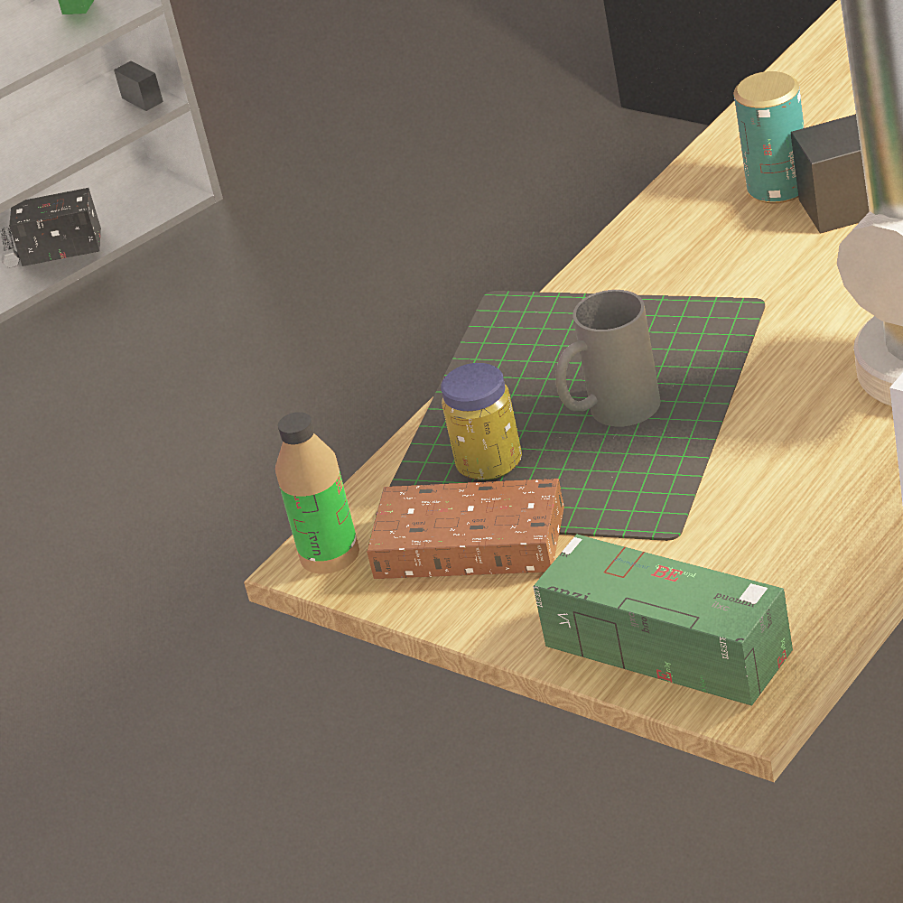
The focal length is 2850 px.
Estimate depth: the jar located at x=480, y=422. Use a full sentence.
The scene depth at the jar located at x=480, y=422 is 2.59 m.

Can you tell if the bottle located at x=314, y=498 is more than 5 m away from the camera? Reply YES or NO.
NO

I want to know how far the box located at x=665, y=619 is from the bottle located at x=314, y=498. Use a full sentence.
The actual distance between the box located at x=665, y=619 and the bottle located at x=314, y=498 is close to 0.36 m.

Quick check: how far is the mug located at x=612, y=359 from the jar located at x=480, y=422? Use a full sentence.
The actual distance between the mug located at x=612, y=359 and the jar located at x=480, y=422 is close to 0.14 m.

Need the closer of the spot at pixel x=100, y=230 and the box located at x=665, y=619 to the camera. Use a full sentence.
In the comparison between the spot at pixel x=100, y=230 and the box located at x=665, y=619, the closer to the camera is the box located at x=665, y=619.

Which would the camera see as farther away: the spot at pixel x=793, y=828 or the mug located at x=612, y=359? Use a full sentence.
Between the mug located at x=612, y=359 and the spot at pixel x=793, y=828, the one that lies farther from the camera is the spot at pixel x=793, y=828.

